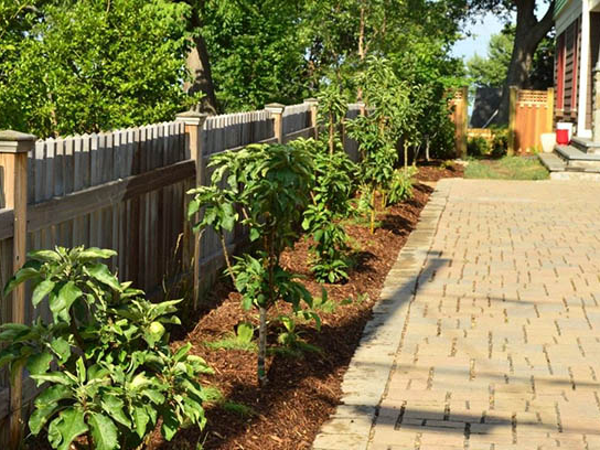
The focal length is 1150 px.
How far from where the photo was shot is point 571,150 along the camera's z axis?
2495 cm

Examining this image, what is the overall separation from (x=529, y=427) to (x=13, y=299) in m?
2.86

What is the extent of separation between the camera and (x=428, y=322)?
887cm

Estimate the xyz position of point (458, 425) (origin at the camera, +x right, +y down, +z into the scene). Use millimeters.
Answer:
(864, 1093, 6257)

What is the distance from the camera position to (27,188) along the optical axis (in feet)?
17.2

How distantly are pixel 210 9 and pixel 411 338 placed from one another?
28.8 metres

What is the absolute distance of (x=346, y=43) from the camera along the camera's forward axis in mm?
35387

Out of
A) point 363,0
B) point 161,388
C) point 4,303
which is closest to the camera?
point 161,388

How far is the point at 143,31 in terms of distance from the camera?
48.2 ft

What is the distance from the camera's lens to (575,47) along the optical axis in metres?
29.9

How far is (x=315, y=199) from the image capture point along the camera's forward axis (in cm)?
1033

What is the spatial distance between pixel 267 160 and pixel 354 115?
1188 centimetres

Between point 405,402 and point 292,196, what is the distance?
1380 mm

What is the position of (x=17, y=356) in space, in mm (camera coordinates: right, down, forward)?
(-1038, 484, 4195)

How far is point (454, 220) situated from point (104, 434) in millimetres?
11784

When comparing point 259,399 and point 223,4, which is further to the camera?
point 223,4

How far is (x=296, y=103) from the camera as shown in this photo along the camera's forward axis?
38.0 metres

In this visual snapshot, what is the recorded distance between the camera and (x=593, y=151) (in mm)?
22749

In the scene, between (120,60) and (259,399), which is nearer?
(259,399)

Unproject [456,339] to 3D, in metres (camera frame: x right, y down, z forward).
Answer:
(1.13, 0.83, 8.32)

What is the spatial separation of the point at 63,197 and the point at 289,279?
163cm

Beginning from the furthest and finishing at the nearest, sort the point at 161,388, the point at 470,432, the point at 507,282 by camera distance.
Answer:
the point at 507,282, the point at 470,432, the point at 161,388

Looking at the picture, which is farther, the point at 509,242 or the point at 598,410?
the point at 509,242
